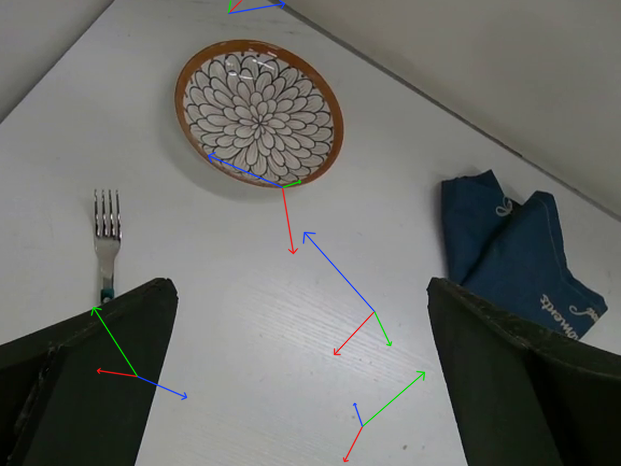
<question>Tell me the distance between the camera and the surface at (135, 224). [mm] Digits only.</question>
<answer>439</answer>
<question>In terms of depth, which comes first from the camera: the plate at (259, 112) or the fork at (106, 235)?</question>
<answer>fork</answer>
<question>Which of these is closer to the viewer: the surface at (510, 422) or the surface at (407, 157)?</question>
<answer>surface at (510, 422)</answer>
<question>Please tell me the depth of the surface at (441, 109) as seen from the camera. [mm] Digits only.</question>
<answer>667</answer>
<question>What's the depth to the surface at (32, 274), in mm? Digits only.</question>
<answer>392</answer>
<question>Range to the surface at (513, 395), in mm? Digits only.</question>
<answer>84</answer>
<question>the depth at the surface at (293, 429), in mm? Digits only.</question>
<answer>425</answer>
